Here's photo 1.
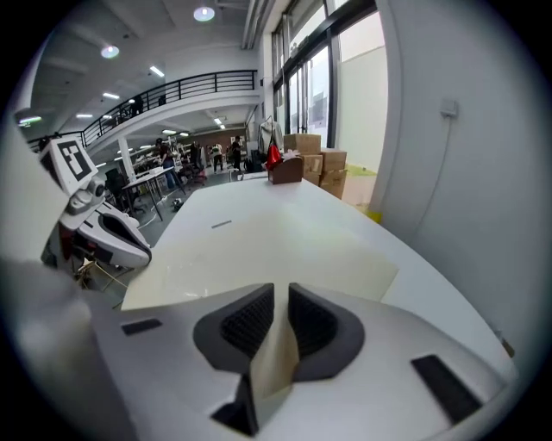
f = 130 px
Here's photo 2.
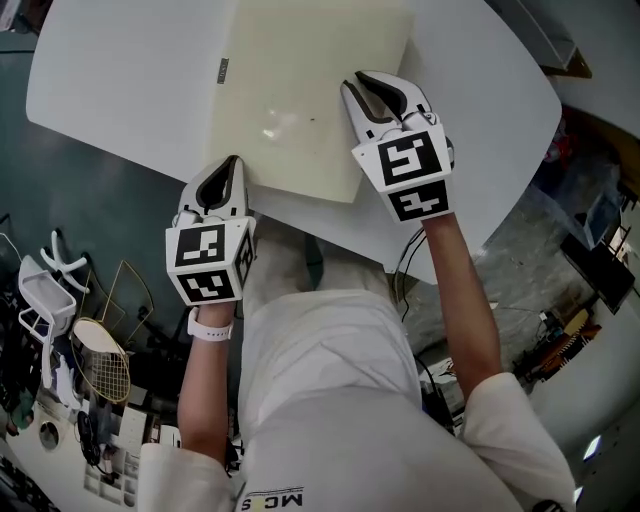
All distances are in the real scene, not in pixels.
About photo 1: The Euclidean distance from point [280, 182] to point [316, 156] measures 60.3 centimeters.
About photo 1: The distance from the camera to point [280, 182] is 61.4 centimeters.
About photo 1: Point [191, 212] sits 40.8 centimeters from the camera.
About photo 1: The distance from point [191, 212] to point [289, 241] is 36.8 centimeters.
